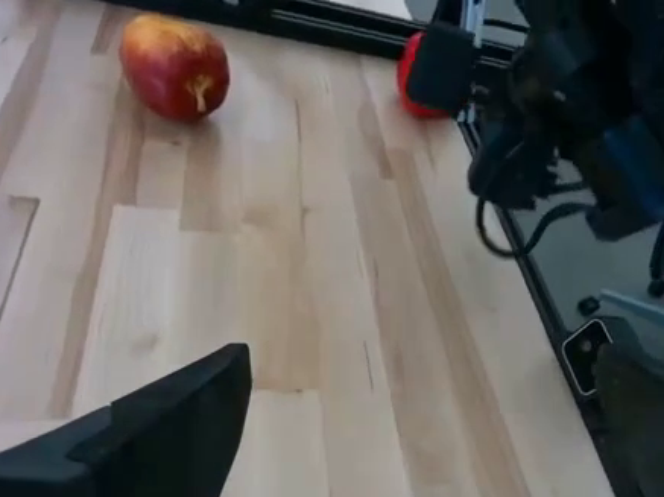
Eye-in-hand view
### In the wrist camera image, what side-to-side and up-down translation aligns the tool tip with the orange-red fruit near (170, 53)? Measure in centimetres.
17 cm left and 9 cm up in the tool frame.

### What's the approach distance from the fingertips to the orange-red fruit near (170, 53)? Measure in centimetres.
Around 30 cm to go.

